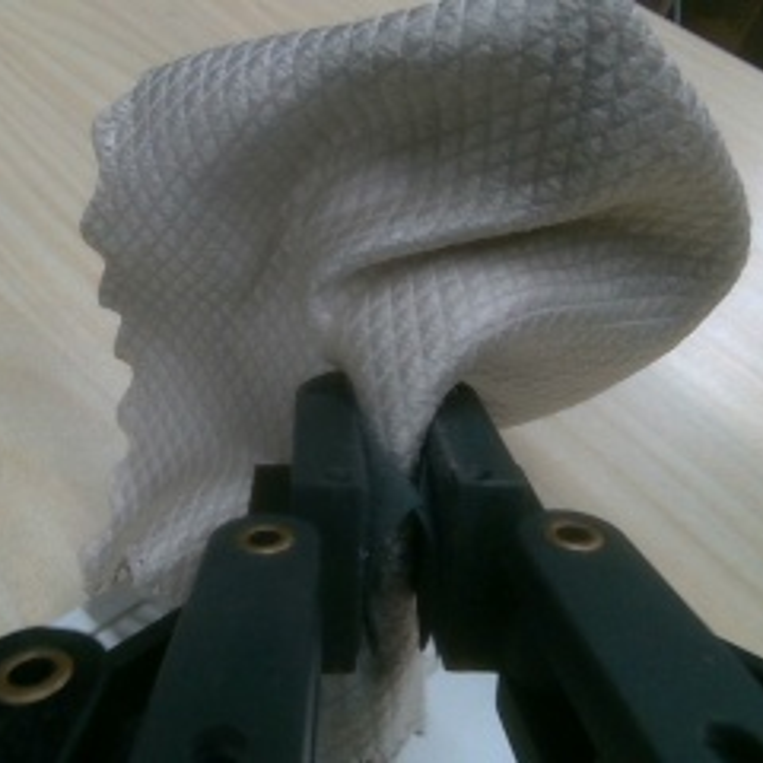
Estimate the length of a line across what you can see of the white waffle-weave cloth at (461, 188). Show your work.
True size ~ 9.1 cm
Edge pixels: (122, 355), (681, 80)
Size in the image = sqrt((681 - 122)**2 + (355 - 80)**2) = 623 px
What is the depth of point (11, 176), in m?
0.209
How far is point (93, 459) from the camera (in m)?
0.158
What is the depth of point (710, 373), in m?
0.199
